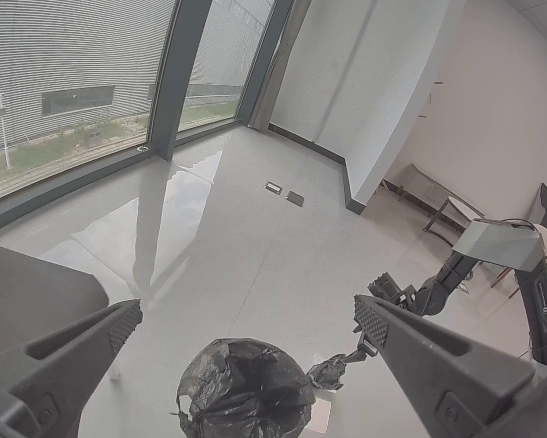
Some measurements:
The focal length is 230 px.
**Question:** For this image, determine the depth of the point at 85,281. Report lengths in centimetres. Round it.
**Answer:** Seen from the camera, the point at 85,281 lies at a depth of 22 centimeters.

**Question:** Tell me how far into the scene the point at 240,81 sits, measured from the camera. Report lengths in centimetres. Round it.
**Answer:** The point at 240,81 appears at a camera distance of 211 centimeters.

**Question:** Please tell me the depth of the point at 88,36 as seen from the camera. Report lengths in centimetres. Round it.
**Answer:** The range from the camera to the point at 88,36 is 54 centimeters.

